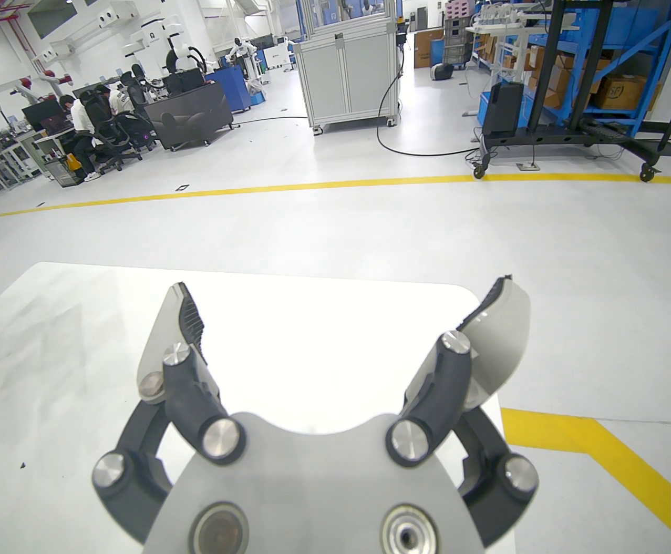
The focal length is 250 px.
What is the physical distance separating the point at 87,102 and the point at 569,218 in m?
3.764

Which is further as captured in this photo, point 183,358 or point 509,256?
point 509,256

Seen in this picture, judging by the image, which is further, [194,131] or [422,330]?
[194,131]

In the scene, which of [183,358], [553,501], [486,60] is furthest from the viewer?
[486,60]

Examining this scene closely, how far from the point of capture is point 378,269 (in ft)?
3.891

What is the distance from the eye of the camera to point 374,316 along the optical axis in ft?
1.058

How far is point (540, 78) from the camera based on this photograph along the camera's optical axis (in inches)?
53.11

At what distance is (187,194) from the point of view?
1938 millimetres

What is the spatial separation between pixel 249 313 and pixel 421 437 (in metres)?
0.335

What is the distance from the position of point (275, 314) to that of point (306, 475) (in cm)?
30.9

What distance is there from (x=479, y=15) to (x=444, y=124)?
2.925 ft

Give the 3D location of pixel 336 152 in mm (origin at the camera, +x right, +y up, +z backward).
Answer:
(3, 1124, -2191)

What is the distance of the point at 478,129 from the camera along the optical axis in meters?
2.136

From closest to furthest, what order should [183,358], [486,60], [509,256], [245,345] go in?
[183,358]
[245,345]
[509,256]
[486,60]

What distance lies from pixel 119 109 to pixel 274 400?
3.355 metres

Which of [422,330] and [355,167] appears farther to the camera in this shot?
[355,167]

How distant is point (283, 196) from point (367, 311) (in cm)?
162.8

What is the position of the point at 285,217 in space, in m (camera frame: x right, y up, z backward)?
(-0.324, 0.383, -1.579)

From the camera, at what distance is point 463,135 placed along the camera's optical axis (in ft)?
6.866

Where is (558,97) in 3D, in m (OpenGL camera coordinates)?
(1.714, 1.368, -1.725)

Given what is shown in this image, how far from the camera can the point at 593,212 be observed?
121.4cm

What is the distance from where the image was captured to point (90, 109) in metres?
1.984

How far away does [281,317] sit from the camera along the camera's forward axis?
34.5cm
